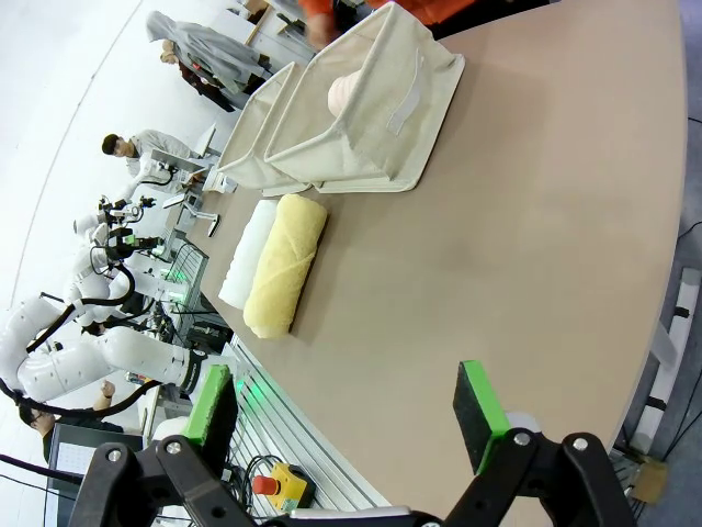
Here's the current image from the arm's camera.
how big is the yellow towel lengthwise
Tell me briefly. Answer: The object referred to as the yellow towel is roughly 0.221 m long.
Quick one: is the yellow towel under 0.15 m wide? Answer: Yes.
What's the z-distance of the red button from the camera? Tell me briefly. Answer: The red button is at a depth of 0.629 m.
